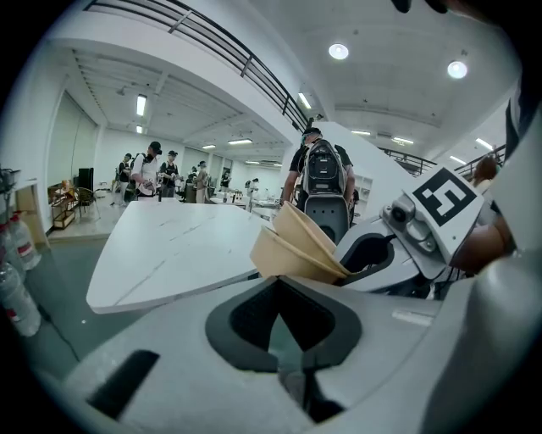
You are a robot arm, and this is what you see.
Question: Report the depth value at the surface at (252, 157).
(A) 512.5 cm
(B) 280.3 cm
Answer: A

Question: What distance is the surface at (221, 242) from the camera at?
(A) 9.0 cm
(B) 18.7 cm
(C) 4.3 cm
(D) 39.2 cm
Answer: D

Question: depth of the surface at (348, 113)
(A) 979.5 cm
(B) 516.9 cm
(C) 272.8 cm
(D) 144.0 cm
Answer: B

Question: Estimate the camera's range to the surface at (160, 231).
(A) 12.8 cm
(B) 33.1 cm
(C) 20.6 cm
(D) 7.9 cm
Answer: B

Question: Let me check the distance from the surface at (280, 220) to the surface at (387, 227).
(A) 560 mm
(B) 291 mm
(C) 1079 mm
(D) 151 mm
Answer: D

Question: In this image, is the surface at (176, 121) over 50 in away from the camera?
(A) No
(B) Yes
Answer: B

